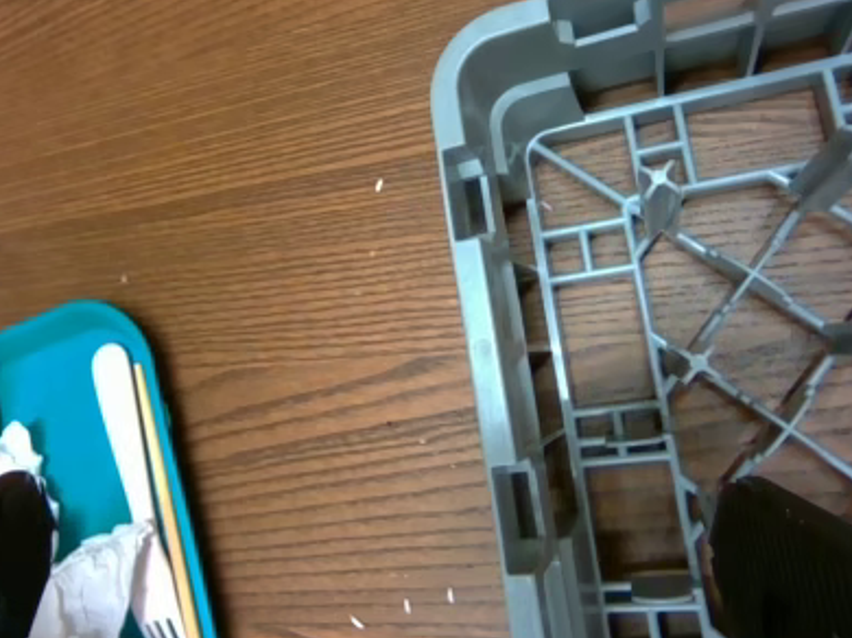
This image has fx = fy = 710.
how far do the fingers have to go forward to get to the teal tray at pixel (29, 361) Roughly 263 mm
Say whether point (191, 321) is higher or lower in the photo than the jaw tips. Higher
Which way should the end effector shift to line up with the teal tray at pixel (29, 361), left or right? Left
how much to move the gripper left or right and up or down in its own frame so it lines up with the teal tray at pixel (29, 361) 200 mm left; 150 mm down
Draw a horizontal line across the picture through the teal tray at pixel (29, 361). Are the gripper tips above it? No
